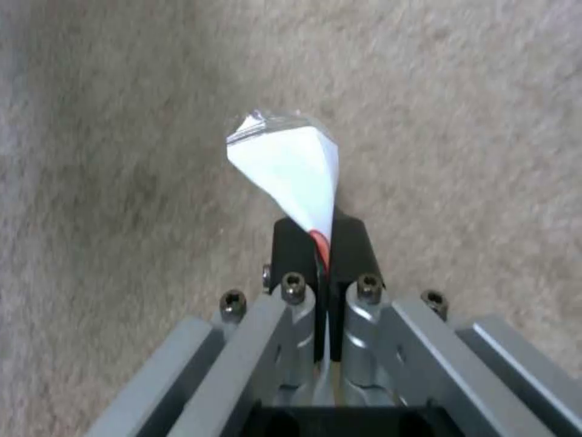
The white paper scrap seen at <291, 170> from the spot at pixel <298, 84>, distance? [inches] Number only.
1.8
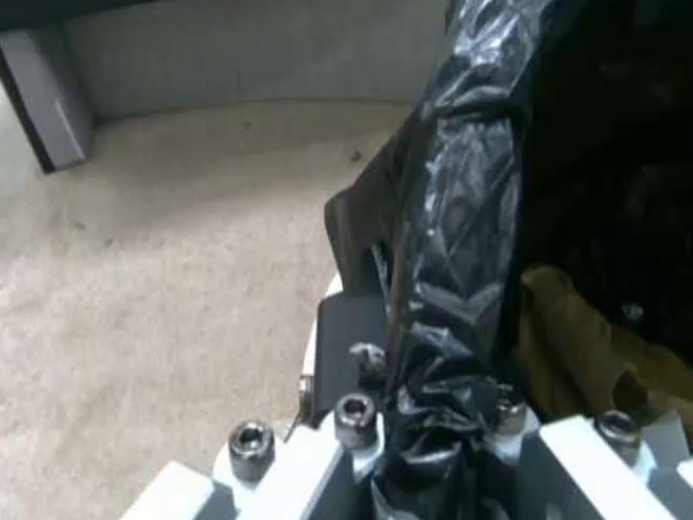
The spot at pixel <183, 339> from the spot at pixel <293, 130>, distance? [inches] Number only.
12.9
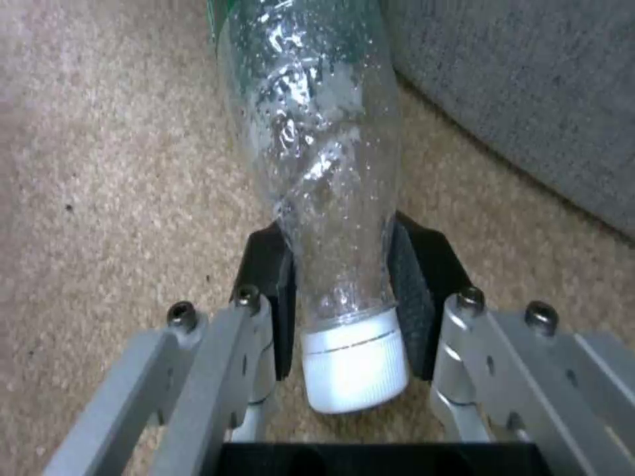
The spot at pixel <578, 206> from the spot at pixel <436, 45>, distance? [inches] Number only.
3.4
